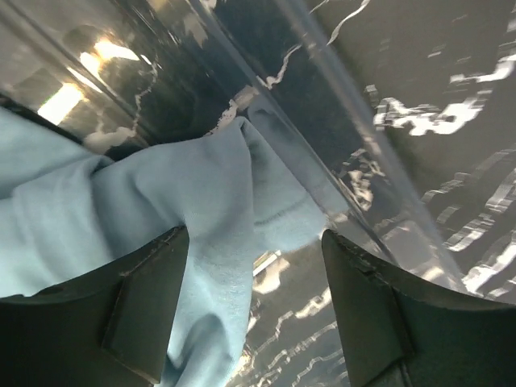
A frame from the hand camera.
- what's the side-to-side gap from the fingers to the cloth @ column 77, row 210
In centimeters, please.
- Probably 7.2 cm left.
